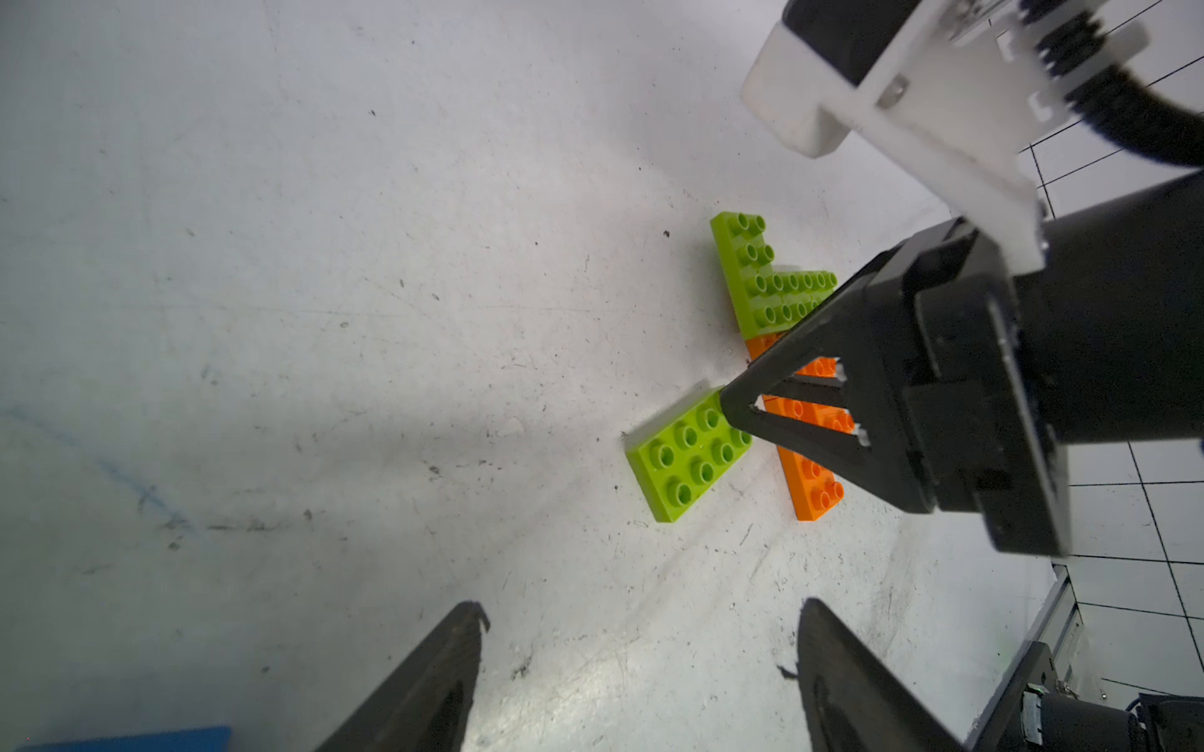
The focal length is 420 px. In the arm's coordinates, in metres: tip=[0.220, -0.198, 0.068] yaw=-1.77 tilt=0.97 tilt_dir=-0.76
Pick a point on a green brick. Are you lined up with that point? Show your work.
Green brick: pixel (679, 463)
Going straight down, the gripper lands at: (518, 588)
Error right in the picture: about 0.061 m
Error up in the picture: about 0.041 m
Picture right, in the arm's axes = (cos(yaw), sin(yaw)) = (cos(-1.77), sin(-1.77)) = (-0.198, -0.980)
Picture up, in the arm's axes = (-sin(yaw), cos(yaw)) = (0.980, -0.198)
Move = error right * picture right + error up * picture up = 0.061 * (-0.198, -0.980) + 0.041 * (0.980, -0.198) = (0.028, -0.068) m
New position = tip + move = (0.220, -0.198) + (0.028, -0.068) = (0.248, -0.266) m
Length of the move = sqrt(0.028^2 + (-0.068)^2) = 0.074 m
Lined up (within 0.02 m)? 0.074 >= 0.02, so no
